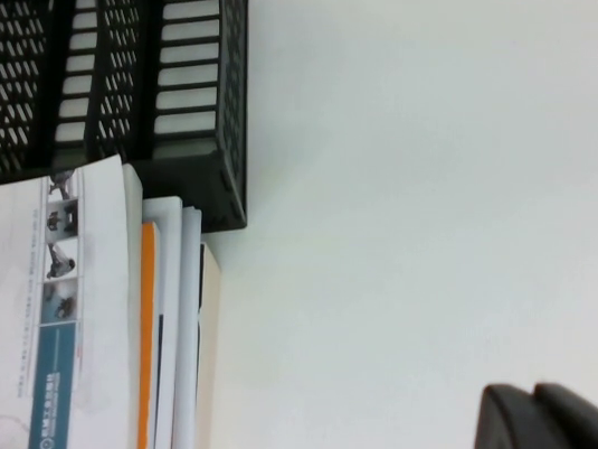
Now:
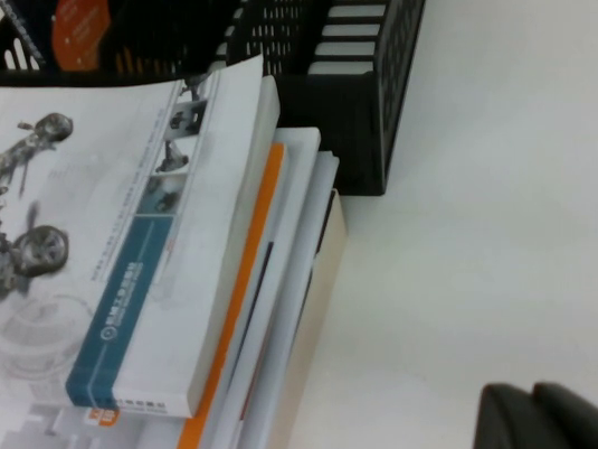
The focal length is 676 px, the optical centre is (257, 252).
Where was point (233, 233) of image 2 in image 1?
[130, 329]
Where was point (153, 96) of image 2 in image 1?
[24, 196]
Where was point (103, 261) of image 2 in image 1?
[23, 376]
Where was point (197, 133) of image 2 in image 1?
[76, 234]
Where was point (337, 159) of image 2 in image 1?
[199, 212]
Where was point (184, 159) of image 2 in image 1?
[71, 262]
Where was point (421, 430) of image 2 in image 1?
[306, 433]
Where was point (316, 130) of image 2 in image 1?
[177, 198]
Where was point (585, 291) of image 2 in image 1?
[410, 290]
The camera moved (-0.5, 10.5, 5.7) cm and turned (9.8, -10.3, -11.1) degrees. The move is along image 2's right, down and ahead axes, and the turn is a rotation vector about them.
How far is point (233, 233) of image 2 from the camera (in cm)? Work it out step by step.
Match in image 1: (130, 329)
Lens distortion: small
Without the rotation = (130, 329) rotated by (-9.8, 10.3, 11.1) degrees = (227, 432)
Parallax in y = 432 - 233 = 199 px
Pixels from centre = 432 - 252 = 180 px
Depth = (focal length * move down - pixels from centre * move ahead) / parallax = (676 * 10.5 - 180 * 5.7) / 199 = (7098 - 1026) / 199 = 6072 / 199 = 30.5 cm
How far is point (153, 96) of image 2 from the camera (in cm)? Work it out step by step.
Match in image 1: (24, 196)
Lens distortion: small
Without the rotation = (24, 196) rotated by (-9.8, 10.3, 11.1) degrees = (157, 281)
Parallax in y = 281 - 96 = 185 px
Pixels from centre = 281 - 252 = 29 px
Depth = (focal length * move down - pixels from centre * move ahead) / parallax = (676 * 10.5 - 29 * 5.7) / 185 = (7098 - 165.3) / 185 = 6932.7 / 185 = 37.5 cm
